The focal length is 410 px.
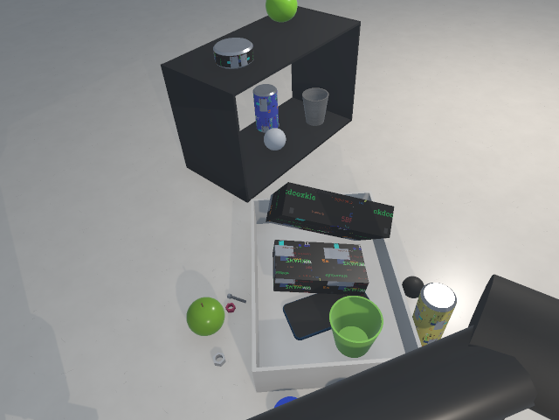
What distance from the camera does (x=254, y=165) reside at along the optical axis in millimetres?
1082

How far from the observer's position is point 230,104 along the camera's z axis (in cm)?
81.5

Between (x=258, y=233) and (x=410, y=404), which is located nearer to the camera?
(x=410, y=404)

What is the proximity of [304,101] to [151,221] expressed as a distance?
53.4 centimetres

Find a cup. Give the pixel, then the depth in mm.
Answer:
[355, 325], 734 mm

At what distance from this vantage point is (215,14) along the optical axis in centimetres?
191.8

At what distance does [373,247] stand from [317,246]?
142 mm

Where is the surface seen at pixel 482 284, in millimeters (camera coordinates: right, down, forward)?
(391, 144, 795)

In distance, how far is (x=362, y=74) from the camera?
4.690 ft

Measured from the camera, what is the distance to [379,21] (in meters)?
1.769

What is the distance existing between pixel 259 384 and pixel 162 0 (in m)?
2.048

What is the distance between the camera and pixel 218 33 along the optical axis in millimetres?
1751

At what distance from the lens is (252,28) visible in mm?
1027

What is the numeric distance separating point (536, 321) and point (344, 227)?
0.493 m

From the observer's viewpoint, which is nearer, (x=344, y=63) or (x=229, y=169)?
(x=229, y=169)

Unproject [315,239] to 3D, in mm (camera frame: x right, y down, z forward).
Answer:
(78, 63, 893)

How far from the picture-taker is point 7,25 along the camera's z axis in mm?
1933

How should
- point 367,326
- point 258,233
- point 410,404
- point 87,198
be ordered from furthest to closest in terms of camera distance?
point 87,198, point 258,233, point 367,326, point 410,404

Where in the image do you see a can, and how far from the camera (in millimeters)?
(433, 311), 617 millimeters
